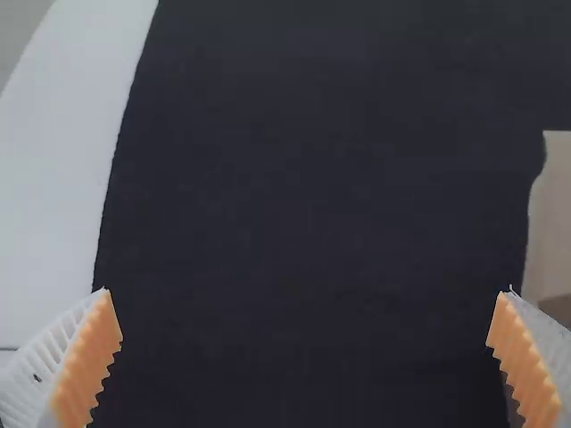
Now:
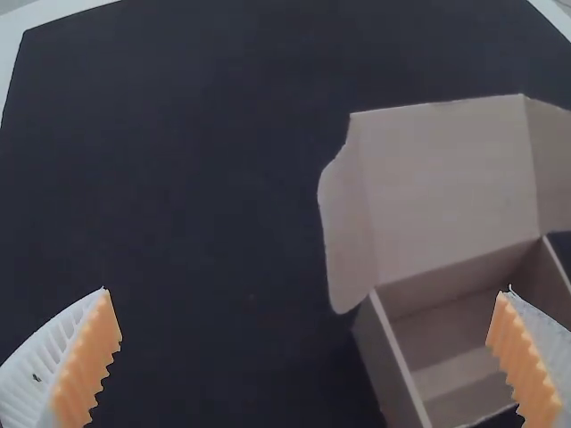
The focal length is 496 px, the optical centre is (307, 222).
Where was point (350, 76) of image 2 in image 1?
[504, 85]
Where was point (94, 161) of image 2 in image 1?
[243, 130]
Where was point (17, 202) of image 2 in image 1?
[149, 160]
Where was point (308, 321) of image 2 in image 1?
[455, 324]
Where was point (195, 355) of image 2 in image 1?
[339, 345]
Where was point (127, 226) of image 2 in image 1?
[277, 202]
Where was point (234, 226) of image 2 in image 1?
[391, 218]
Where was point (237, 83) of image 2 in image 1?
[397, 74]
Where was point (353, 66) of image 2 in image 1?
[507, 76]
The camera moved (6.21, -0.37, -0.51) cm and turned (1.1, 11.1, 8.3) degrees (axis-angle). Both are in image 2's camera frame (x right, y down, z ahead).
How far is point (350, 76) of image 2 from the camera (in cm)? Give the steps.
In image 1: (504, 85)
Lens distortion: too large to triangulate
Depth by eye ≈ 64.2 cm
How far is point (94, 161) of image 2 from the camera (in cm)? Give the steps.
In image 1: (243, 130)
Lens distortion: too large to triangulate
Depth by eye ≈ 53.1 cm
